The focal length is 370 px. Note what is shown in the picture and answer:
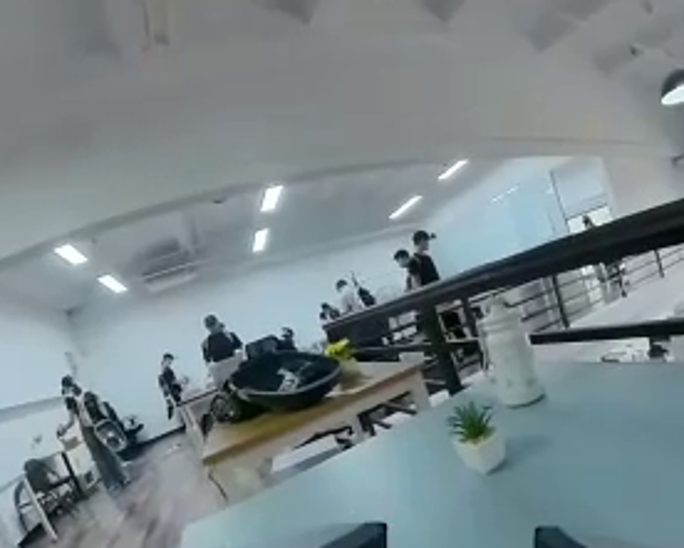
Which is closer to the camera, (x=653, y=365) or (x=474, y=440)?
(x=474, y=440)

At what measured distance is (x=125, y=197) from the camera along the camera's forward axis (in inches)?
102.45

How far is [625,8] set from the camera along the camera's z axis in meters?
3.17

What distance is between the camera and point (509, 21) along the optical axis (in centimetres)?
369.3

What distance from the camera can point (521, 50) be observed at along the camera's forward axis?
399.6 cm

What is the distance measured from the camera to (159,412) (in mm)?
5789

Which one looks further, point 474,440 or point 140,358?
point 140,358

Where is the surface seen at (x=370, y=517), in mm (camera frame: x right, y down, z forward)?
(21, 297, 408)

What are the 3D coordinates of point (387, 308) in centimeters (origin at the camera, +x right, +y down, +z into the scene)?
(20.2, 15.4, 169.8)

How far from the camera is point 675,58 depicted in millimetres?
3647

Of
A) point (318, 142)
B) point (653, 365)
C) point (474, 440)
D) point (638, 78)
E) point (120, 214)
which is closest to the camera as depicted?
point (474, 440)

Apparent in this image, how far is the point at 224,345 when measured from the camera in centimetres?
480.5

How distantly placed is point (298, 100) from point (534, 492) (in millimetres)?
3273

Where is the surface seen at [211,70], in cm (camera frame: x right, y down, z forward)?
(-106.5, -158.2, 295.4)

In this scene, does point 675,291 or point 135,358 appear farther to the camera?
point 135,358

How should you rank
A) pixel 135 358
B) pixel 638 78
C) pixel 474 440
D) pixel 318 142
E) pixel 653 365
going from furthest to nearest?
1. pixel 135 358
2. pixel 638 78
3. pixel 318 142
4. pixel 653 365
5. pixel 474 440

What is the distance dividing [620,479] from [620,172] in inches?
221.86

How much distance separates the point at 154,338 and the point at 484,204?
17.842ft

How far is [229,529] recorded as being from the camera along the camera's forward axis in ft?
1.71

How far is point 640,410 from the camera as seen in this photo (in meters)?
0.36

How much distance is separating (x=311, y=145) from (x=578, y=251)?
8.667 feet

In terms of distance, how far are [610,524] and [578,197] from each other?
18.393 feet

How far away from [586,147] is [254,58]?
154.88 inches
